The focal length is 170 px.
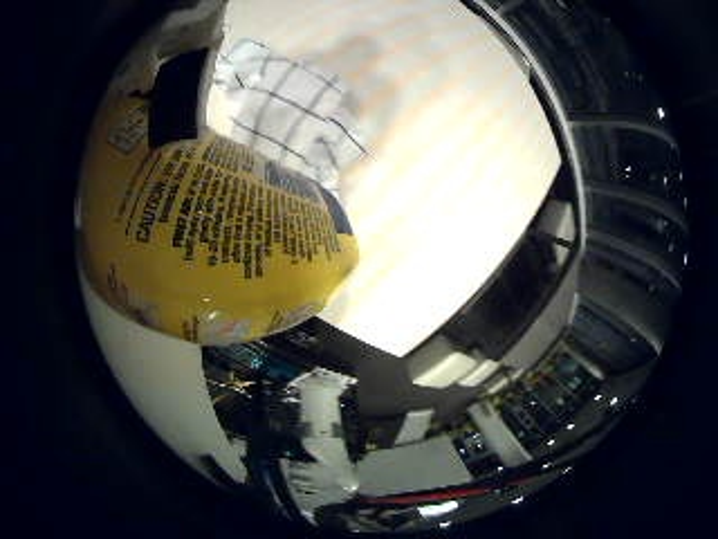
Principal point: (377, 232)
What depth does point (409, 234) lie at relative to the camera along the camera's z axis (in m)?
0.34

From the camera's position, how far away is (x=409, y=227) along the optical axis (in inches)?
13.41

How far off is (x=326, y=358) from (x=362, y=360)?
1157 mm

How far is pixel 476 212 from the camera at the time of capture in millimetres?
376

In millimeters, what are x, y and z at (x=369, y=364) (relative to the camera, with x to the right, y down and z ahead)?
(-118, 1242, 1201)

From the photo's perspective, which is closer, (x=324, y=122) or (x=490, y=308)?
(x=324, y=122)

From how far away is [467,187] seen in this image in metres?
0.36

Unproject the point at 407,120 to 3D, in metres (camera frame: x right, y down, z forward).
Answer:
(0.047, -0.197, 0.295)

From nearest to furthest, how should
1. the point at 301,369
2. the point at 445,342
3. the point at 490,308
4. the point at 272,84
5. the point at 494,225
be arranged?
the point at 272,84 → the point at 301,369 → the point at 494,225 → the point at 445,342 → the point at 490,308

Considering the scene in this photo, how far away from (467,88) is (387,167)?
0.29 meters

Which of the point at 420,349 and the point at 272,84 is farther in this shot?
the point at 420,349

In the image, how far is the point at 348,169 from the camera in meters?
0.29

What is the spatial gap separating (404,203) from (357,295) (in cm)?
21.6

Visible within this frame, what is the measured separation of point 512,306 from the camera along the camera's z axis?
157.3 centimetres

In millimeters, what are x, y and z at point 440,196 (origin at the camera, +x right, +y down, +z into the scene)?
(122, -55, 344)

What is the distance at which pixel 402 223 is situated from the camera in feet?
1.10

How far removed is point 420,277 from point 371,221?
0.577 feet

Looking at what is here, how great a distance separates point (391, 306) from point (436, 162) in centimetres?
33.2

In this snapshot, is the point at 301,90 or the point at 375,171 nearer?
the point at 301,90

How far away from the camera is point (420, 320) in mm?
404

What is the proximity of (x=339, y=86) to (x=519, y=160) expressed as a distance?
0.49 m

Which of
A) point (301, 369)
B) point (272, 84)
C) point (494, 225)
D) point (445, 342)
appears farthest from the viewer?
point (445, 342)

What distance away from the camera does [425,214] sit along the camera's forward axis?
34.3 cm
